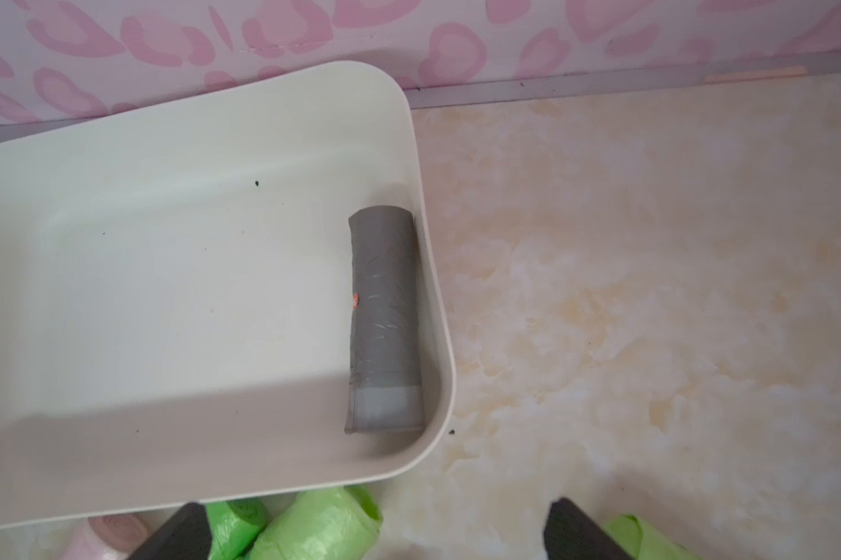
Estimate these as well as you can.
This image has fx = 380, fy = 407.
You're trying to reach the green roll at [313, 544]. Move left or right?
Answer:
Left.
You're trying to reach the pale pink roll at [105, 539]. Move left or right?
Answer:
Left.
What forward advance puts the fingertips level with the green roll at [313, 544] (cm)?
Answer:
Roughly 8.0 centimetres.
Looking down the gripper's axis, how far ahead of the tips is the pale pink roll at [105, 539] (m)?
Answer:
Roughly 0.096 metres.
